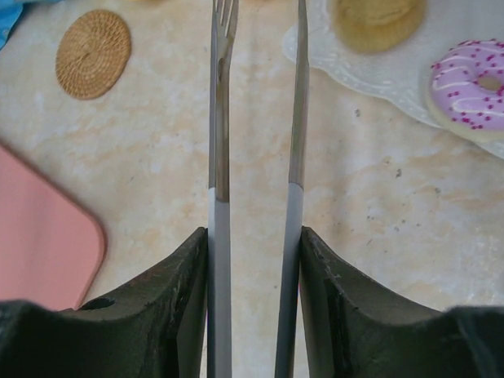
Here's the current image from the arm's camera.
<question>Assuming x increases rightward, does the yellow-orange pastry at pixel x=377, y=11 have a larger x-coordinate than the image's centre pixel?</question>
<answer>Yes.</answer>
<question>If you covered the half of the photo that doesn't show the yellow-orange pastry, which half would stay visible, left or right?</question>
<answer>Right.</answer>
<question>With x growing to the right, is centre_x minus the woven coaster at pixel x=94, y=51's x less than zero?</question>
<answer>No.</answer>
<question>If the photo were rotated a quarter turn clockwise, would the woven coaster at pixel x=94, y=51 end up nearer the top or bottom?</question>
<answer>Top.</answer>
